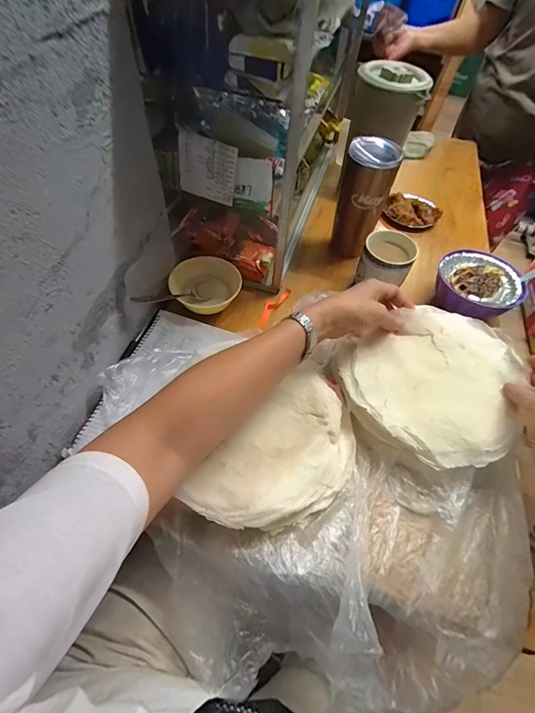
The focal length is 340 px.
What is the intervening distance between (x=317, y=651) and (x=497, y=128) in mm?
1293

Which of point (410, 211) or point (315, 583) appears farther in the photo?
point (410, 211)

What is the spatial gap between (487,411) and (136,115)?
1.796 feet

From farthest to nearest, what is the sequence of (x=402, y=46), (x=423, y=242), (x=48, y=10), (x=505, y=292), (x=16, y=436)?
(x=402, y=46), (x=423, y=242), (x=505, y=292), (x=16, y=436), (x=48, y=10)

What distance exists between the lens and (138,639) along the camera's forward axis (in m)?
0.386

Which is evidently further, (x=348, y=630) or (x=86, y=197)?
(x=86, y=197)

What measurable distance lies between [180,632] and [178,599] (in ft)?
0.107

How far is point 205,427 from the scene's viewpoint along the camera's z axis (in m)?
0.326

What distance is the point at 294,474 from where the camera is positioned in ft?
1.288

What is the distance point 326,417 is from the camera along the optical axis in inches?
17.14

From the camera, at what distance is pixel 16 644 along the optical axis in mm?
163

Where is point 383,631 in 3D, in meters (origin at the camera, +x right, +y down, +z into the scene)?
(0.137, 0.324, 0.398)

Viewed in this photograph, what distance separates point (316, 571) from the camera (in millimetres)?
361

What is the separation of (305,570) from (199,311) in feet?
1.279

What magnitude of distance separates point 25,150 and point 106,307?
0.190 metres

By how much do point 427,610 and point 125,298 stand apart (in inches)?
20.09

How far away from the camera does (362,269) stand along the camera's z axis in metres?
0.570

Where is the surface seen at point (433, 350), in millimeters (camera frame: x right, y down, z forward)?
(235, -9, 478)

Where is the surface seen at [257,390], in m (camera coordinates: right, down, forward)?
(-0.011, 0.037, 0.362)

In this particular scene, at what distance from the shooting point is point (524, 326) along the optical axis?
1581 millimetres

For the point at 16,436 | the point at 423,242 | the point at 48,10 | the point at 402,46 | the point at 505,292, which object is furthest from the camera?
the point at 402,46

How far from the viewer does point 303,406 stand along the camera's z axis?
17.46 inches

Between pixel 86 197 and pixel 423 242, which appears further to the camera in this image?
pixel 423 242
